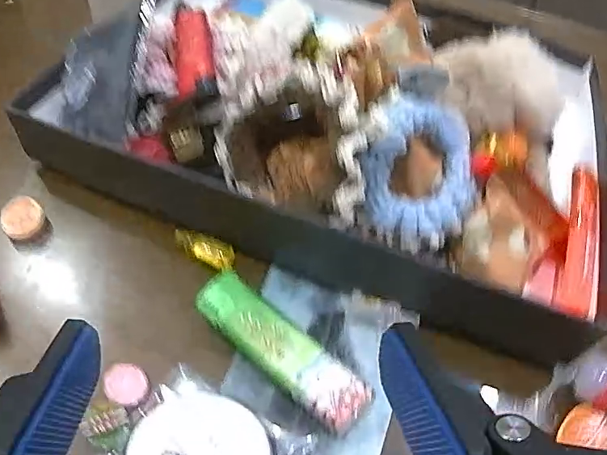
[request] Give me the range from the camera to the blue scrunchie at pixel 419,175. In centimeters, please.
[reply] 20.1 cm
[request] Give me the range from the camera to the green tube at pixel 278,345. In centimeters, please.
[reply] 19.1 cm
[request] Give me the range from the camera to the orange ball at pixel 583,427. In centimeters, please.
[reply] 14.5 cm
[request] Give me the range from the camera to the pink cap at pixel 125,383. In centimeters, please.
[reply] 19.0 cm
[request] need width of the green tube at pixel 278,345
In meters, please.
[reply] 0.024 m
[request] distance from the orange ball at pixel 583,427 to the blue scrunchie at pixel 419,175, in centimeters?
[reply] 12.9 cm
